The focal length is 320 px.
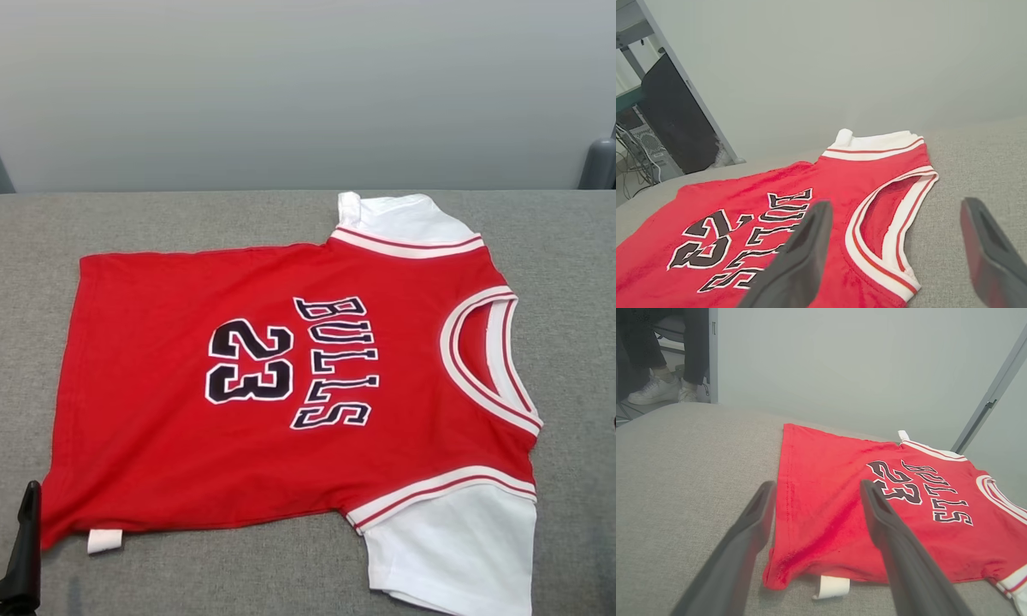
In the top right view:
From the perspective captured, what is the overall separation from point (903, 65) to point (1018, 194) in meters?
0.523

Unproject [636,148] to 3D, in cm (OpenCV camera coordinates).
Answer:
(-68.4, -1.6, 138.2)

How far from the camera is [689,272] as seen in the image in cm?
35.9

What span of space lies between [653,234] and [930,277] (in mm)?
367

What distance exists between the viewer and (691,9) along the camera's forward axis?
2.748 ft

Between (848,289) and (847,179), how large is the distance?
174 millimetres

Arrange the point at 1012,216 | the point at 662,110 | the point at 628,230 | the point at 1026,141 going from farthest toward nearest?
the point at 662,110, the point at 628,230, the point at 1026,141, the point at 1012,216

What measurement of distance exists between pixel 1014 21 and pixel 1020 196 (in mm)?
497

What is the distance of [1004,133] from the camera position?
0.376 meters

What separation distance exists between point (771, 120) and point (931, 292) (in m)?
0.770

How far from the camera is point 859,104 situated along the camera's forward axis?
816 millimetres

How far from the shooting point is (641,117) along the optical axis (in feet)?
4.478

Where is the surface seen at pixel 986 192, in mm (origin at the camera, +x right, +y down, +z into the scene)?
(157, 36, 283)

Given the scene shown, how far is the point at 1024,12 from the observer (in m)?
0.577

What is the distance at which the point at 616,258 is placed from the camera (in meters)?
0.439

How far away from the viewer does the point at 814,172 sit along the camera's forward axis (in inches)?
18.12

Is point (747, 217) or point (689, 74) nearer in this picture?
point (747, 217)

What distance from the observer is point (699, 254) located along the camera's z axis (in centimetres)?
36.9

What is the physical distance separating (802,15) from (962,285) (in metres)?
0.687

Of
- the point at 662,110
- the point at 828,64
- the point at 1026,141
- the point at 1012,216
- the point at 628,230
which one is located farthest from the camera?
the point at 662,110

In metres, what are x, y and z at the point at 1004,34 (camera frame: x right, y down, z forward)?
(0.368, -0.246, 0.610)

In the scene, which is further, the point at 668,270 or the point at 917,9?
the point at 917,9
